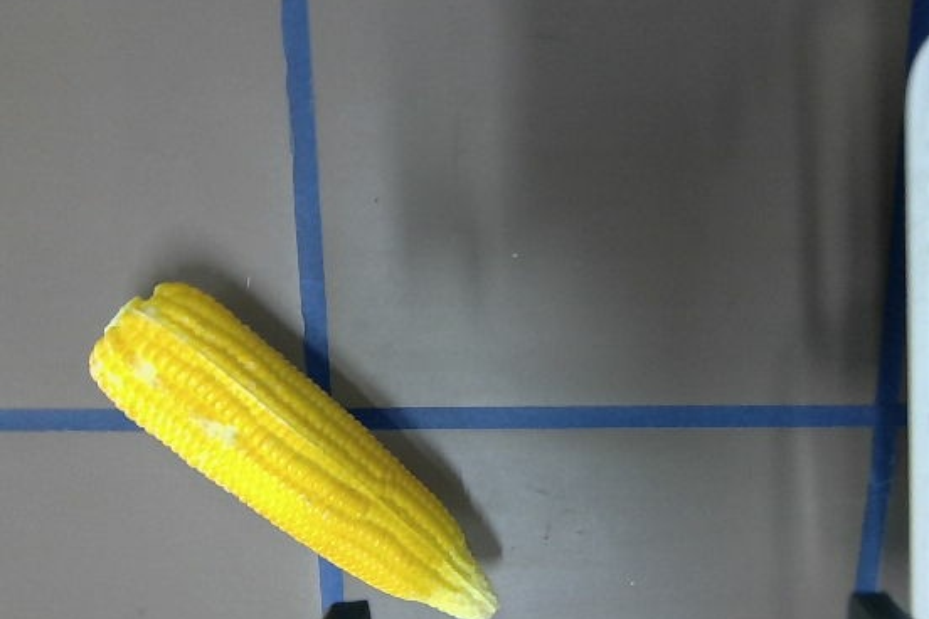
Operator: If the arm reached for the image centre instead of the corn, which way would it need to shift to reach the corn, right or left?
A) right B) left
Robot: B
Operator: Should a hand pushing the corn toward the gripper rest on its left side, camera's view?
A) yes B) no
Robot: A
